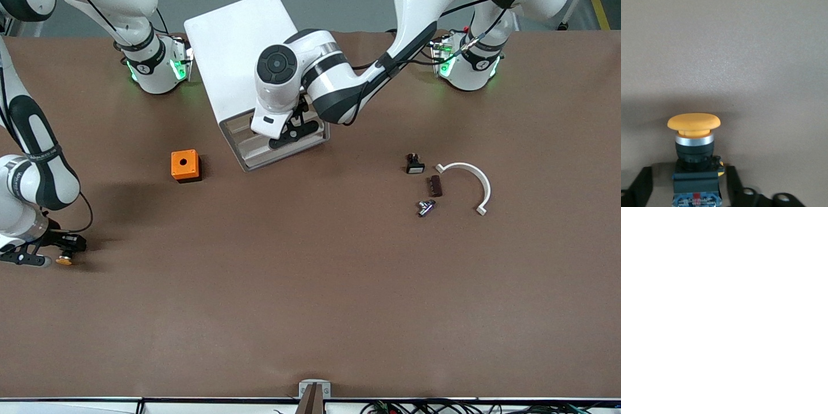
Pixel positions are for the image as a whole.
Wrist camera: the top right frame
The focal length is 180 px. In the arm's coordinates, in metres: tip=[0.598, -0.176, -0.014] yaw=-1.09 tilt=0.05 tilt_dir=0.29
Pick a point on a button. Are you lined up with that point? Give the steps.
Button: pixel (694, 154)
Going straight down, the gripper lands at: (689, 173)
Gap right in the image: about 0.005 m
Gap up in the image: about 0.028 m
Image right, in the arm's axes = (cos(yaw), sin(yaw)) = (cos(-1.09), sin(-1.09)) = (0.462, -0.887)
Image up, in the arm's axes = (-sin(yaw), cos(yaw)) = (0.887, 0.462)
Move = gap right * image right + gap up * image up = 0.005 * (0.462, -0.887) + 0.028 * (0.887, 0.462) = (0.027, 0.009) m
New position = tip + move = (0.598, -0.176) + (0.027, 0.009) = (0.625, -0.167) m
Distance to move = sqrt(0.027^2 + 0.009^2) = 0.028 m
Lined up (within 0.02 m)? 0.028 >= 0.02, so no
